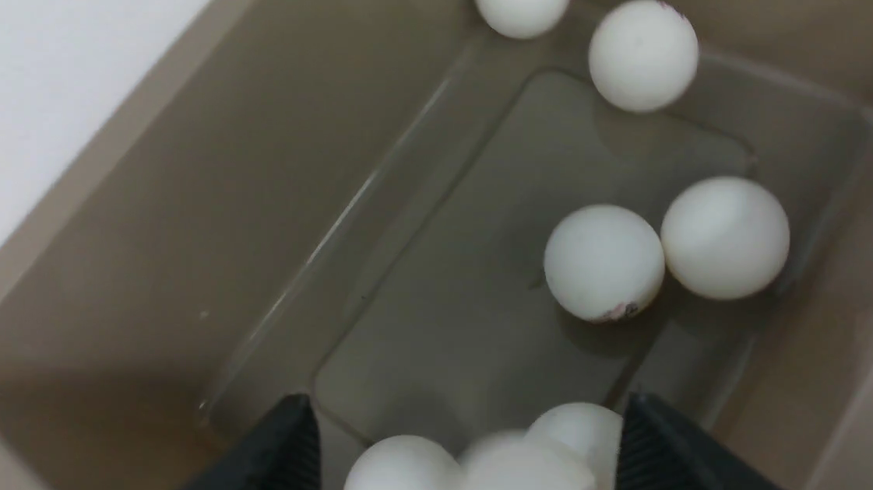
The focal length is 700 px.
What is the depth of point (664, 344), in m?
0.258
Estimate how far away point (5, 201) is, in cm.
32.5
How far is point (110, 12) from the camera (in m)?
0.347
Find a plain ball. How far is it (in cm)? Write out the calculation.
Pixel: (726, 228)
Edge pixels: (725, 176), (725, 299)
Size in pixels = 299 - 176 = 123 px
True size ≈ 4.4 cm
Distance = focal length * true size / size in pixels = 700 * 4.4 / 123 = 25.0 cm
